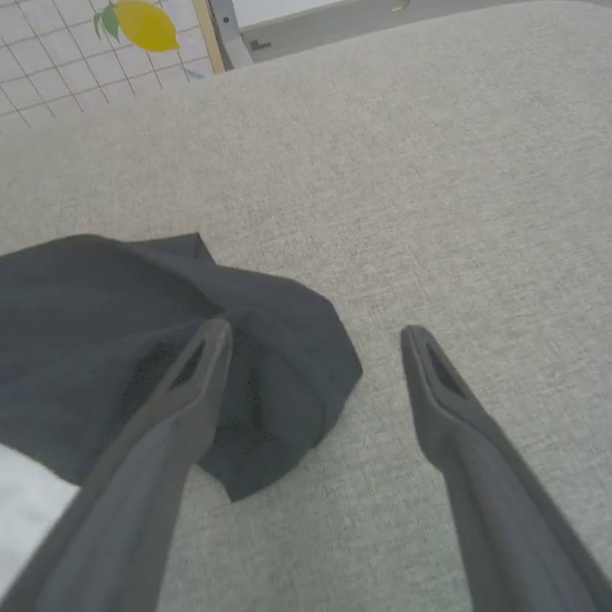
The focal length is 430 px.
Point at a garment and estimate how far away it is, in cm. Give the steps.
Pixel: (17, 351)
Endpoints: (40, 462), (62, 239)
Span in the image = √((62 − 40)² + (462 − 239)²) = 224 px
True span ≈ 10.0 cm
Depth = focal length × true span / span in the image = 430 × 10.0 / 224 = 19.2 cm
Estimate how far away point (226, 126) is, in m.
0.254
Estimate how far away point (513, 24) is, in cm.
29.5
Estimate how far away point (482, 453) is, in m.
0.070
